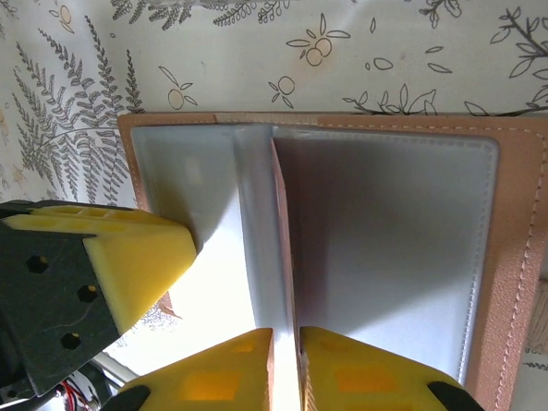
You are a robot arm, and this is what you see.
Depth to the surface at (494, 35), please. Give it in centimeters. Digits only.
7.7
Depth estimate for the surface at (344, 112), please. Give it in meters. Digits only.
0.104
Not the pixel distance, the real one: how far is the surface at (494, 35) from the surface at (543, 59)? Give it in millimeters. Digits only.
11
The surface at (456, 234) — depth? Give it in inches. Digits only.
3.7
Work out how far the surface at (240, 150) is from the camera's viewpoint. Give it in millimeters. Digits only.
122
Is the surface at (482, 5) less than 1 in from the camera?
No
